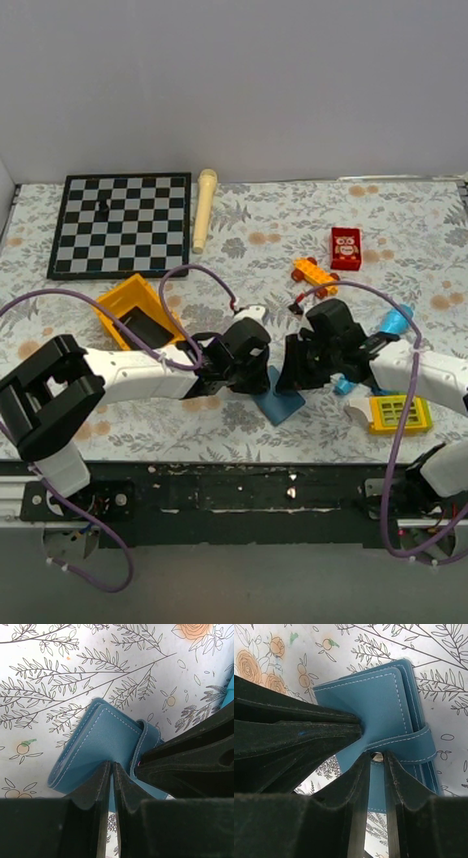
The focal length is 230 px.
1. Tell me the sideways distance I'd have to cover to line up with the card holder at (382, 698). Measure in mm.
4mm to the right.
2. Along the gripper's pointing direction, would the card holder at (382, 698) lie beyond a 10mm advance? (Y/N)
Y.
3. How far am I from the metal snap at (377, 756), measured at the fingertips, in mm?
5mm.
